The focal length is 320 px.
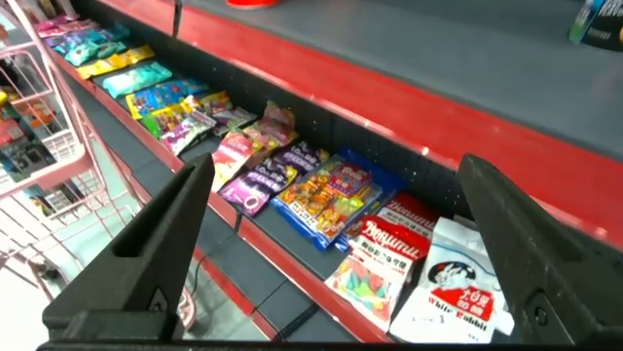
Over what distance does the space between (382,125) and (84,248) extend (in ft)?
4.479

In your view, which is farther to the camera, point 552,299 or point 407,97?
point 407,97

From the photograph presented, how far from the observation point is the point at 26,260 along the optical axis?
93.0 centimetres

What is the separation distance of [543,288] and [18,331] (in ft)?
4.836

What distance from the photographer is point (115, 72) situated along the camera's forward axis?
46.62 inches

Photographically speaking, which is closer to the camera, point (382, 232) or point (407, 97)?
point (407, 97)

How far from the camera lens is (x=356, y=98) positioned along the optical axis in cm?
26.0

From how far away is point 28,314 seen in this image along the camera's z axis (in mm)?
1079

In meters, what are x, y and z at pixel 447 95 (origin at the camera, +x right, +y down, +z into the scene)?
(0.092, -0.055, 0.218)

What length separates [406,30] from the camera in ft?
1.053

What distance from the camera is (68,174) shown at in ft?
1.625

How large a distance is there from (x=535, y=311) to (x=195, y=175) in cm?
10.6

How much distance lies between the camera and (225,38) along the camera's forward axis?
0.345 metres

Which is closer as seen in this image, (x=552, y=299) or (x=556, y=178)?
(x=552, y=299)

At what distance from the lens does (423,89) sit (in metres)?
0.228

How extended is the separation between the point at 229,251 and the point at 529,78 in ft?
3.279

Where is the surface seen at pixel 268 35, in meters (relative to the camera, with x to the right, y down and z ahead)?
(-0.042, -0.134, 0.305)

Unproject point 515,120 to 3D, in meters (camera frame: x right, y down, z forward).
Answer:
(0.122, -0.034, 0.194)

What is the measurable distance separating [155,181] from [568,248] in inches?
56.28

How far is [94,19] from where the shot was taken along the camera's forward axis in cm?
155.4

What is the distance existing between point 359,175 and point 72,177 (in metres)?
0.526

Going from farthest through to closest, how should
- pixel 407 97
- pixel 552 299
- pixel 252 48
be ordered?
1. pixel 252 48
2. pixel 407 97
3. pixel 552 299

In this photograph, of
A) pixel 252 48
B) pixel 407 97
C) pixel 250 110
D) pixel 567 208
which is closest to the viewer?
pixel 567 208
